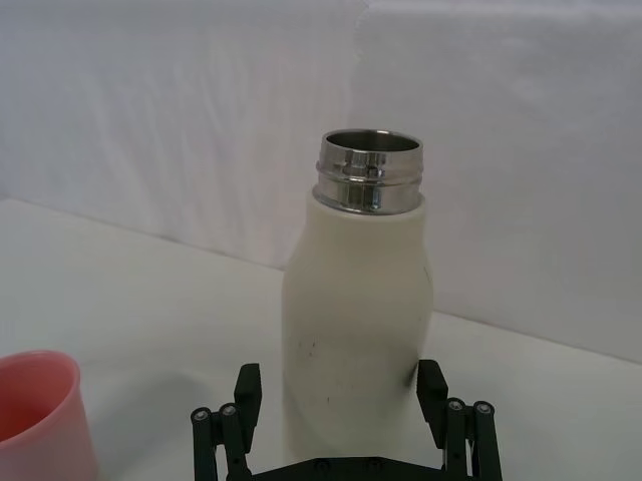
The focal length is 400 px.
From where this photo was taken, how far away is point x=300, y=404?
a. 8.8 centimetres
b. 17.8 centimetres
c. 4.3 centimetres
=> b
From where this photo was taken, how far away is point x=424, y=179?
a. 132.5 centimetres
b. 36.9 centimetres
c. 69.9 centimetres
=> b
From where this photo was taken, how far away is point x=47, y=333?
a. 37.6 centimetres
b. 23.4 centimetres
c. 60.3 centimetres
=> a
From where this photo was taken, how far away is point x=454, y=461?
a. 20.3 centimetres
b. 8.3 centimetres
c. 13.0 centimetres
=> c
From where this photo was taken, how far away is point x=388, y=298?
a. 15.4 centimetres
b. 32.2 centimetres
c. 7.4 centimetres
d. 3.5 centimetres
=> a
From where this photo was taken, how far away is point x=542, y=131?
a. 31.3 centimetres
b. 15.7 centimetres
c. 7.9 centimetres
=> a
